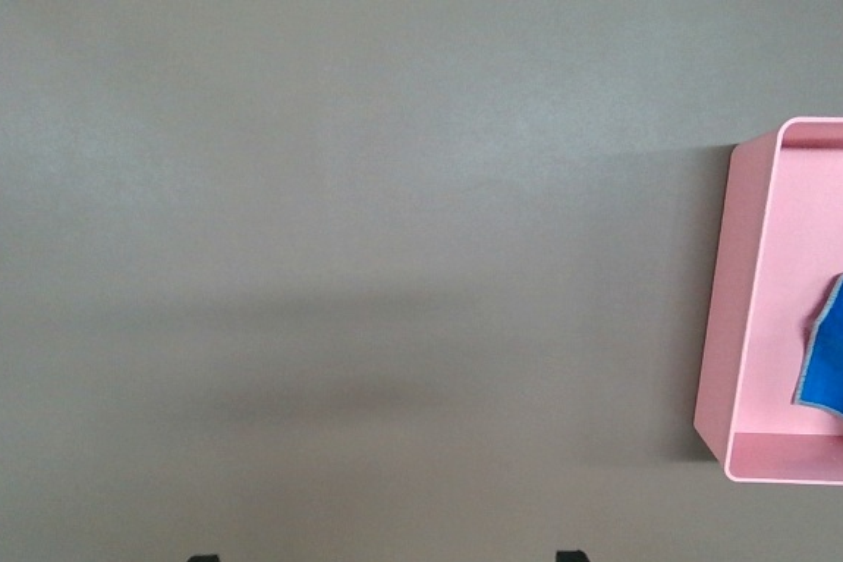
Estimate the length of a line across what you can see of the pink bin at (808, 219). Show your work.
Actual size ≈ 32.6 cm
Edge pixels: (794, 119), (794, 482)
Size in pixels = 482 − 119 = 363 px
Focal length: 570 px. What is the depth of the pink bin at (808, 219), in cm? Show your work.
Distance from the camera = focal length × actual size ÷ size in pixels = 570 × 32.6 ÷ 363 = 51.2 cm
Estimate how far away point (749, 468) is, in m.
0.549
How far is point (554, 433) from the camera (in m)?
0.637
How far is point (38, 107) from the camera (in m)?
0.579
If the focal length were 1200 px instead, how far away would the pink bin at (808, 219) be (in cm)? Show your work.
Distance from the camera = focal length × actual size ÷ size in pixels = 1200 × 32.6 ÷ 363 = 107.8 cm
